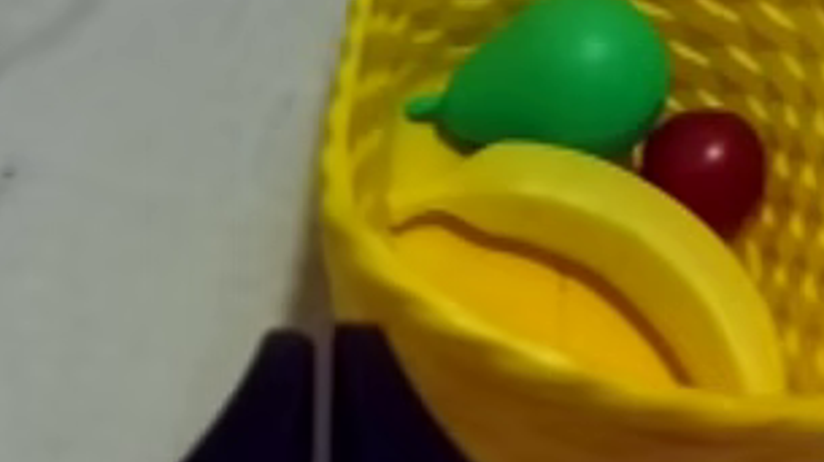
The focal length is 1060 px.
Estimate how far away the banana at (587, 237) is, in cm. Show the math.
Actual span ~ 12.1 cm
Endpoints: (454, 165), (777, 340)
Apparent span = sqrt((777 - 454)**2 + (340 - 165)**2) = 367 px
Depth = focal length * actual span / apparent span = 1060 * 12.1 / 367 = 34.9 cm
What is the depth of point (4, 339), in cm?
29.8
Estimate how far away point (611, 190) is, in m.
0.337
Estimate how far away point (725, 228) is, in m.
0.348
